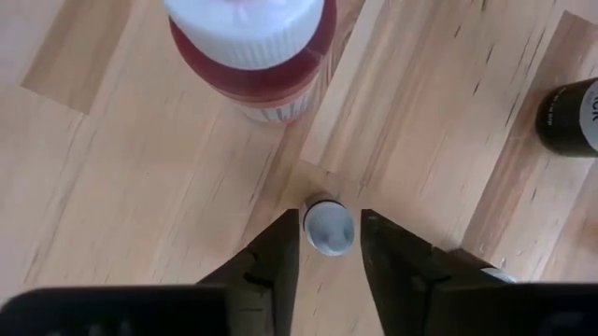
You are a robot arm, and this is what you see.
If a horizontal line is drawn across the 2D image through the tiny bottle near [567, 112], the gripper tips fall below it.
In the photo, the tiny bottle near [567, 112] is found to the right of the gripper.
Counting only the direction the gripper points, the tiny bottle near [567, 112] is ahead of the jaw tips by 32 millimetres.
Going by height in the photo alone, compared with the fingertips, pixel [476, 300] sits lower.
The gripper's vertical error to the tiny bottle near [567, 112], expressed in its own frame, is 34 millimetres up.
